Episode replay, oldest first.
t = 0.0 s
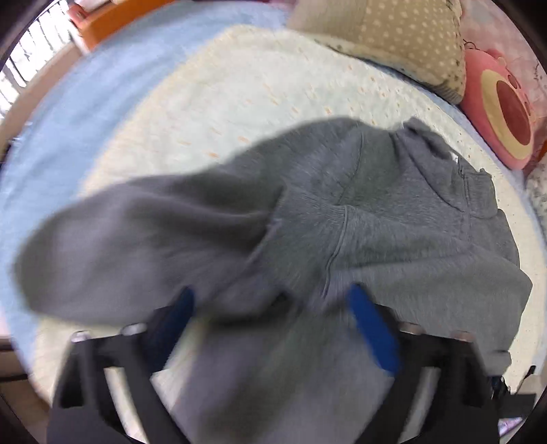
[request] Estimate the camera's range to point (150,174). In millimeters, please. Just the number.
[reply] 184
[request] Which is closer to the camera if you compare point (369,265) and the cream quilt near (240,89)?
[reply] point (369,265)
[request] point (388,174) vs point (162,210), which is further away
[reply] point (388,174)
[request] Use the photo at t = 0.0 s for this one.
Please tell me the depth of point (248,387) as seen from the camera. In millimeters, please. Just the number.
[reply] 126
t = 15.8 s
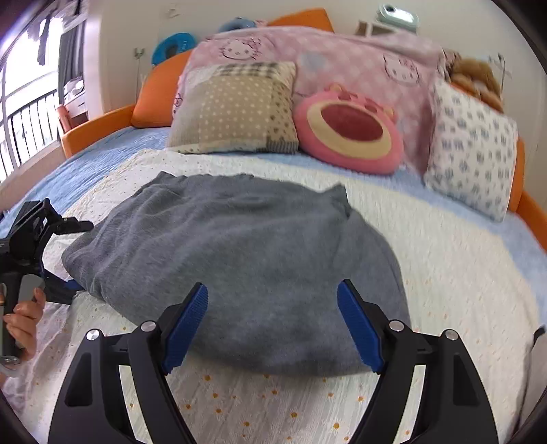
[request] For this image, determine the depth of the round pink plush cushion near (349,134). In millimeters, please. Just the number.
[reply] 474
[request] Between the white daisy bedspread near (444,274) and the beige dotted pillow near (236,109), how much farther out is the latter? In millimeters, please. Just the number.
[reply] 231
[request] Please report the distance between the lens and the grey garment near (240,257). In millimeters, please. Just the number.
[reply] 212
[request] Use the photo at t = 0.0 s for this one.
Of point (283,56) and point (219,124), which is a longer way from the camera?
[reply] point (283,56)
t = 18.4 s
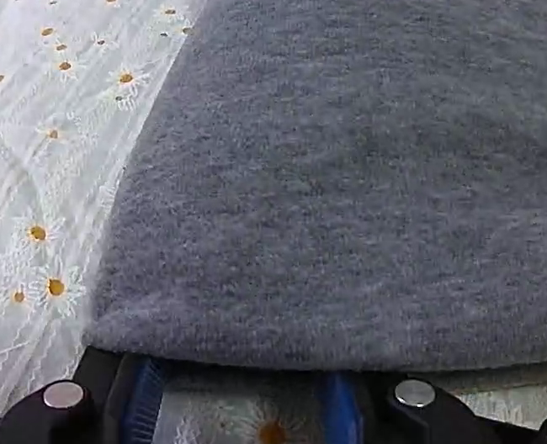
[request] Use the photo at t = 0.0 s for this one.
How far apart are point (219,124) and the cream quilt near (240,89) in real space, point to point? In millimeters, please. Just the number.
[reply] 66
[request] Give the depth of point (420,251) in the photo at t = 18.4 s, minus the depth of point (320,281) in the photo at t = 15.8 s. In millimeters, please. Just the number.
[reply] -103
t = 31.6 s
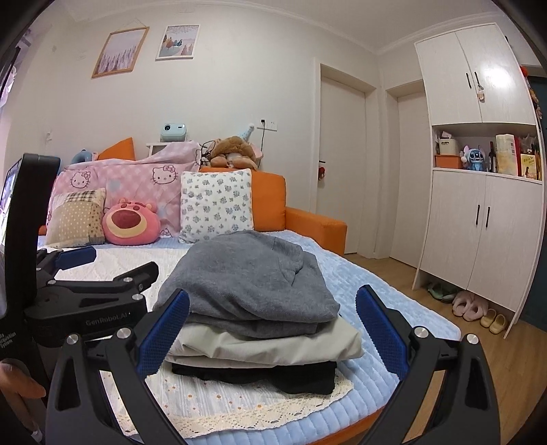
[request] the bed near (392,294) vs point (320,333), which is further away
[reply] bed near (392,294)
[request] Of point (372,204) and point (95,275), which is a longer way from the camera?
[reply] point (372,204)
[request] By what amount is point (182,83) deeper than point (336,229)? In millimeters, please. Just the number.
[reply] 241
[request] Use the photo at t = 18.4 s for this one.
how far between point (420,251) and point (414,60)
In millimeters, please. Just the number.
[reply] 42
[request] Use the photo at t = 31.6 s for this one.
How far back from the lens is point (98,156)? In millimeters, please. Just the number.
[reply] 1045
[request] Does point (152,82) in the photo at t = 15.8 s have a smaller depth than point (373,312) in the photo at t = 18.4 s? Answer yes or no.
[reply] No.
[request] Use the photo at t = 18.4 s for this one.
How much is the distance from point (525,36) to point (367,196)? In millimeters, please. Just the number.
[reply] 64
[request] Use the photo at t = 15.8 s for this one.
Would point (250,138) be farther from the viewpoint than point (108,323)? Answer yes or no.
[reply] Yes.
